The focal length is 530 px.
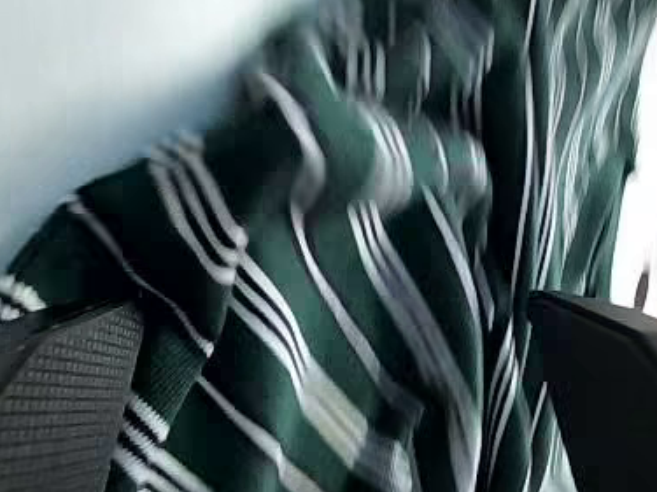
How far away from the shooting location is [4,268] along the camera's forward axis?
0.285 ft

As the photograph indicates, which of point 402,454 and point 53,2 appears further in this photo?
point 402,454

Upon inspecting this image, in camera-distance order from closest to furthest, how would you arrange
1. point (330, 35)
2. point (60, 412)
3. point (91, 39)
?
point (60, 412) < point (91, 39) < point (330, 35)

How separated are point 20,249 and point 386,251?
0.223ft

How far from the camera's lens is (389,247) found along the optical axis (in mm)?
115

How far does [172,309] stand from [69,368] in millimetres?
22

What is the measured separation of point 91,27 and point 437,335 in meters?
0.094

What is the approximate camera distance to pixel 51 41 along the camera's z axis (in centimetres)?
8.8

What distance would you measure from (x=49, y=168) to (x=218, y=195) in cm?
2.8

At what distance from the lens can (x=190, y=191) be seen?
8.9cm

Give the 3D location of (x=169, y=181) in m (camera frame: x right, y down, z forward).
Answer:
(-0.026, -0.011, 0.089)

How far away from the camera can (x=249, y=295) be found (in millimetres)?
97

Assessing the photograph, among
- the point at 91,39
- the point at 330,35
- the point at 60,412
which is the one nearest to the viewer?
the point at 60,412

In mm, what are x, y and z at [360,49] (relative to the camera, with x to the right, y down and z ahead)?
(7, -42, 116)

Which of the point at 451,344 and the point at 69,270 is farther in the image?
the point at 451,344

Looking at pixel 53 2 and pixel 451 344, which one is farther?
pixel 451 344

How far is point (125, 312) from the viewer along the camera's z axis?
0.273ft

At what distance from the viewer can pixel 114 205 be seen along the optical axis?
8.7 cm

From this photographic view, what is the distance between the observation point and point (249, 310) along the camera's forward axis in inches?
3.82

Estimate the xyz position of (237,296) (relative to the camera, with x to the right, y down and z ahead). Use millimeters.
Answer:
(-16, 9, 96)

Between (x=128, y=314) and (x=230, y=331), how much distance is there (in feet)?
0.064

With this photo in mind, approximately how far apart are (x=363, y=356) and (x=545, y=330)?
0.041 meters

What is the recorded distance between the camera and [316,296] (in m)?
0.107
